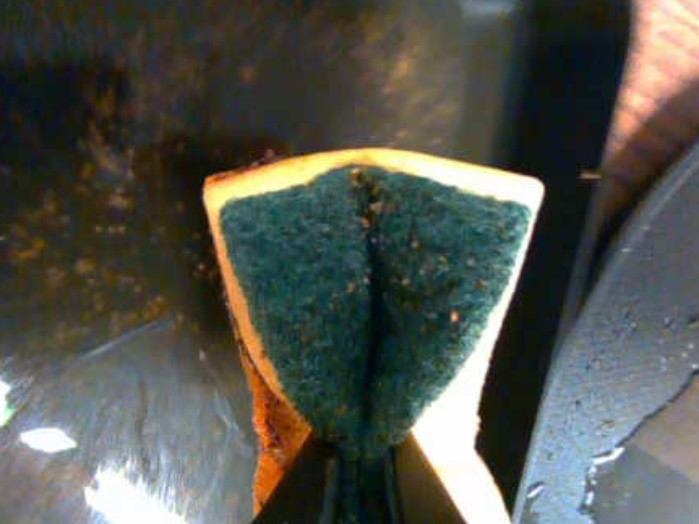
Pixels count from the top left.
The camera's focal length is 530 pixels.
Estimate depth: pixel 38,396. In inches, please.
Roughly 4.7 in.
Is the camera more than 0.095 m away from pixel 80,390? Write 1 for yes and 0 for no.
1
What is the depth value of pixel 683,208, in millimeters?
Its depth is about 237 mm.
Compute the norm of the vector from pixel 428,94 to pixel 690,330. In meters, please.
The distance is about 0.219 m.
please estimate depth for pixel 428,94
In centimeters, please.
Approximately 15.2 cm.
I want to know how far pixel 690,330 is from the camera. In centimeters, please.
I'd estimate 27.7 cm.
